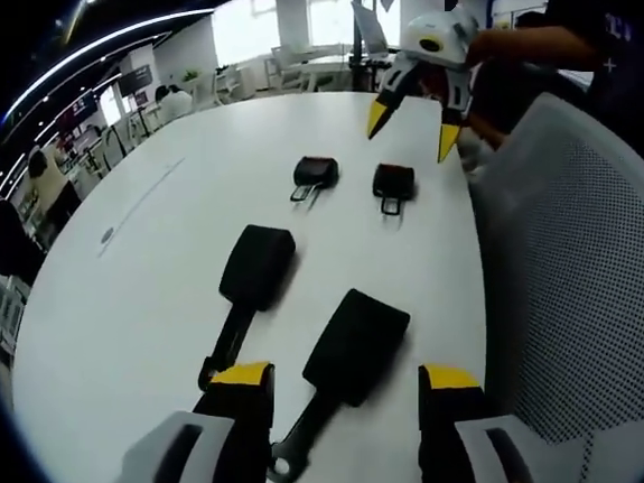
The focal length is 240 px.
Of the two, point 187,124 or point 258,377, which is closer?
point 258,377

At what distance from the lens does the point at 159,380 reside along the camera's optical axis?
157 mm

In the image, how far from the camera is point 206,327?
19.2 cm

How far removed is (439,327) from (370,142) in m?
0.318

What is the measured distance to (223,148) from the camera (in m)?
0.435

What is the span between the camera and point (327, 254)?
23.1cm

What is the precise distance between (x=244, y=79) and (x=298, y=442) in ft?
14.746

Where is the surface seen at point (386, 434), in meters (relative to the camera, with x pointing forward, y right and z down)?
(0.123, 0.043, 0.137)

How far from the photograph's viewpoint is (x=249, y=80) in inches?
130.62

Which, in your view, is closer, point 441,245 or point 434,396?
point 434,396

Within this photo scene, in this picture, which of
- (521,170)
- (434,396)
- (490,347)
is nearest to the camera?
(434,396)

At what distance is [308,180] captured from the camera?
11.65 inches

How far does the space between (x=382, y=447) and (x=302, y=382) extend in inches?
3.10

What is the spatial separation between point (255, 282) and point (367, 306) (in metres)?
0.092

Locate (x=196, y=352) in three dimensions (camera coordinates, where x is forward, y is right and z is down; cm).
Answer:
(17.6, -11.5, 9.8)

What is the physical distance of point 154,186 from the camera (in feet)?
1.275

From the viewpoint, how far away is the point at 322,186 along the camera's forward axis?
30.3 cm

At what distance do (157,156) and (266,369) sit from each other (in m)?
0.669

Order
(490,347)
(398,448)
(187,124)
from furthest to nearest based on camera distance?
1. (187,124)
2. (490,347)
3. (398,448)

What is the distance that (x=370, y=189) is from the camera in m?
0.291

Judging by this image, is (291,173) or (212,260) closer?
(212,260)

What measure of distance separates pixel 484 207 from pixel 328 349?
25.7cm

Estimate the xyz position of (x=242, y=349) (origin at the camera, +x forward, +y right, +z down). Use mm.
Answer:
(177, -68, 89)
